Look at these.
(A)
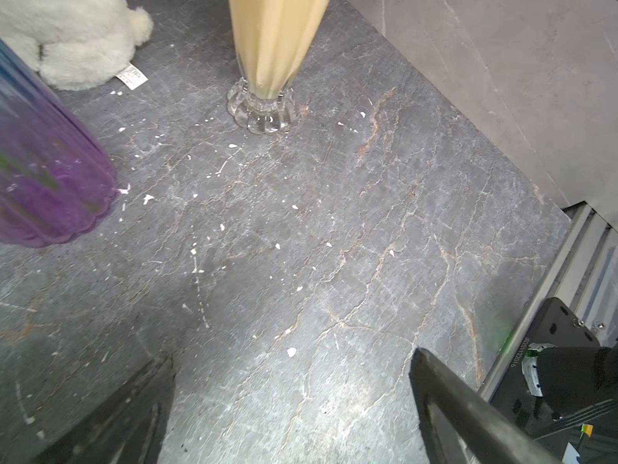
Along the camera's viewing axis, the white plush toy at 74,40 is 25 centimeters out.
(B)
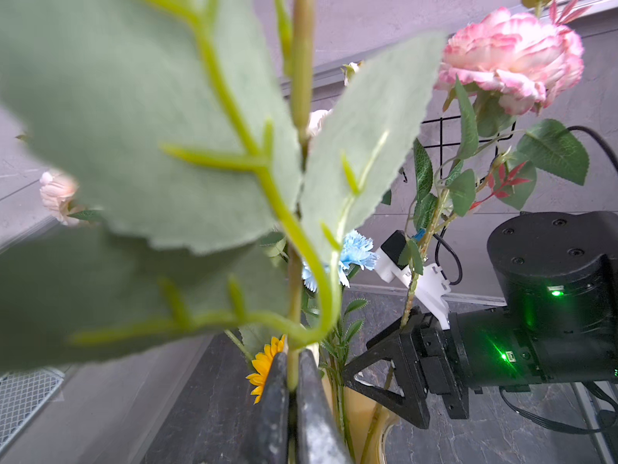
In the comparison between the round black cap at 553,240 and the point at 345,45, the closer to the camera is the round black cap at 553,240.
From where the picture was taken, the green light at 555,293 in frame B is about 17 centimeters away.
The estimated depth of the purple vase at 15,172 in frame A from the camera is 16 centimeters.
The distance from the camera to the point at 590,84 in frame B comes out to 37 centimeters.
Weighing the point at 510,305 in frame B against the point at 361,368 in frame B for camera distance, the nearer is the point at 510,305 in frame B.
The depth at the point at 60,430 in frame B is 41 centimeters.
